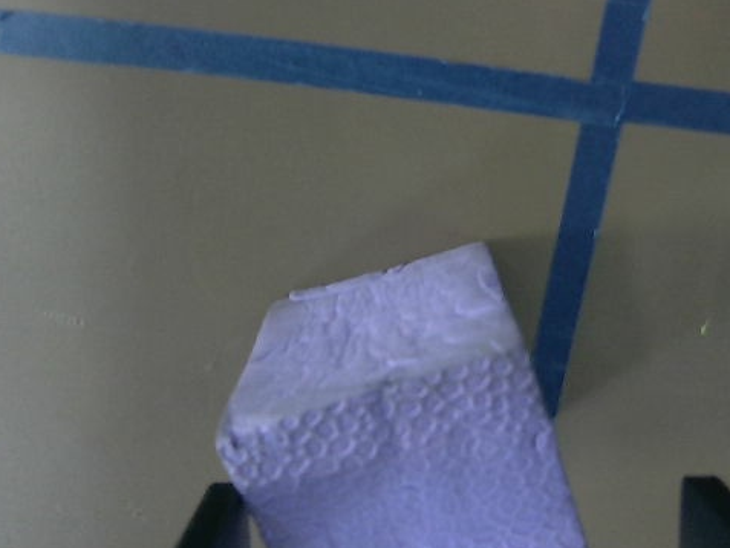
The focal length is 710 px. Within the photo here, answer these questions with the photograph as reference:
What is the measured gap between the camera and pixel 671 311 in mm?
181

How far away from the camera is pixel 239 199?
0.584 ft

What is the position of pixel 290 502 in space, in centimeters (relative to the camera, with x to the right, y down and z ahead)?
(-1.4, 4.2, 13.4)

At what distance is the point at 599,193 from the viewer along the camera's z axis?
0.171 meters

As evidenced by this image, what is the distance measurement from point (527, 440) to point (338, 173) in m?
0.080

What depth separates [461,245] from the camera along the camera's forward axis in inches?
7.03

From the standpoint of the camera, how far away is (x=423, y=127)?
0.168 metres

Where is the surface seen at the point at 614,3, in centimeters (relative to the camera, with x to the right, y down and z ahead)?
(5.6, -6.1, 15.3)

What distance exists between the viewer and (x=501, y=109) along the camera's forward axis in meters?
0.164

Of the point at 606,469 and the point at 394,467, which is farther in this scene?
the point at 606,469

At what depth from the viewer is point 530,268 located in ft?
0.588

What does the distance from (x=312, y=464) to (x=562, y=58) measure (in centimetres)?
10.4

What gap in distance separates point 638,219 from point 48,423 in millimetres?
171

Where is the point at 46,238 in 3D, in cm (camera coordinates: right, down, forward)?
(-8.1, -0.9, 18.6)

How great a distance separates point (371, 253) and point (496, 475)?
7.0 centimetres

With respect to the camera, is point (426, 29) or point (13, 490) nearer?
point (426, 29)

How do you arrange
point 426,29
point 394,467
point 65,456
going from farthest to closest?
point 65,456 > point 426,29 > point 394,467

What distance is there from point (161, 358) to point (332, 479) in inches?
3.29

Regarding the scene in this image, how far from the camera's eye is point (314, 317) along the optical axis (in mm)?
166

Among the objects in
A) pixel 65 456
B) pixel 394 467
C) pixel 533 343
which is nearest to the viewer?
pixel 394 467

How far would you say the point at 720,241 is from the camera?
173 mm

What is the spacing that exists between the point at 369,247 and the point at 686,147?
0.081 metres

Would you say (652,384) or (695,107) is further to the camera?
(652,384)
